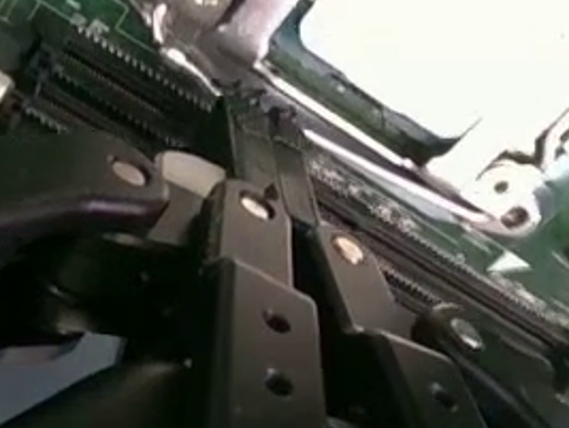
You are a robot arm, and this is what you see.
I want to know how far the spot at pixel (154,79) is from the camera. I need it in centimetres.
Its depth is about 15.7 cm.
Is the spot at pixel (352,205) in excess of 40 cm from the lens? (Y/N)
N
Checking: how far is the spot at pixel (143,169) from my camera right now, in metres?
Estimated at 0.113 m.
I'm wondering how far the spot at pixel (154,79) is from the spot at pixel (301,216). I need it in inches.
About 1.8 in apart.
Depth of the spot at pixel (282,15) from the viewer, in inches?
Somewhere near 5.7 in.
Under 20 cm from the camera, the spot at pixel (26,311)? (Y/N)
Y
